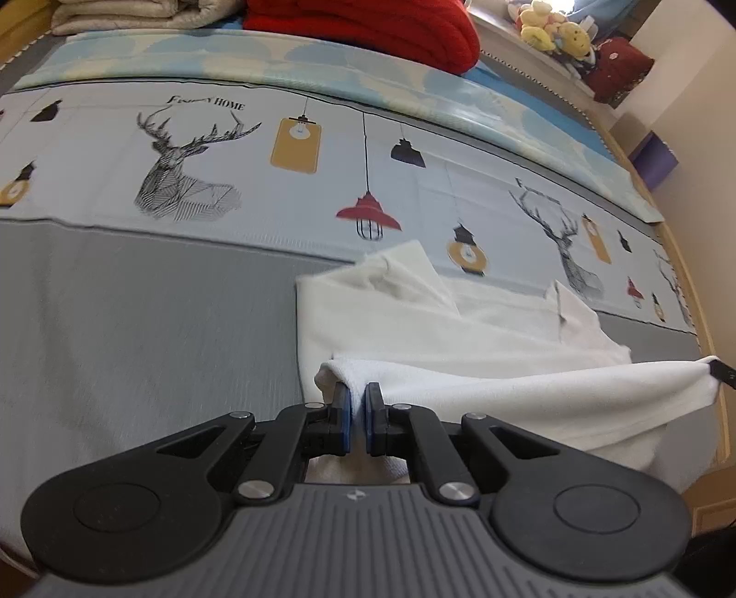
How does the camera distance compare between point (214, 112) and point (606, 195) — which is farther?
point (606, 195)

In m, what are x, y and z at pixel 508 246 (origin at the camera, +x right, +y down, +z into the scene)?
(0.215, -0.089, 0.457)

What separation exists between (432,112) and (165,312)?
556mm

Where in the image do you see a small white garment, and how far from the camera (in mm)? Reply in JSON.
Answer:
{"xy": [460, 341], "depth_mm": 329}

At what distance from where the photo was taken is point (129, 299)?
0.853ft

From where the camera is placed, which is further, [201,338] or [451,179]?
[451,179]

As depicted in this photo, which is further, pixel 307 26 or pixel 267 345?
pixel 307 26

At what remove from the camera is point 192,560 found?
3.9 cm

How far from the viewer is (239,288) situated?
302 mm

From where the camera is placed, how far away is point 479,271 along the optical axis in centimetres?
40.9

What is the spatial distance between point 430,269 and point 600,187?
0.726m

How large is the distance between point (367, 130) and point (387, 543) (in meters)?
0.533

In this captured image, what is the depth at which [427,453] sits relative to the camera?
76mm

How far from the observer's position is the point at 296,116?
0.445 metres

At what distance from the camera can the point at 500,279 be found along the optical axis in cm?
41.6

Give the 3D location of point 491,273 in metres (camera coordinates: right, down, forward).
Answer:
(0.168, -0.045, 0.416)

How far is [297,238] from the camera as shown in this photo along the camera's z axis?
13.70 inches

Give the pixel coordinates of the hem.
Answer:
(552, 382)

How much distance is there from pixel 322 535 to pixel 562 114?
139.8 centimetres
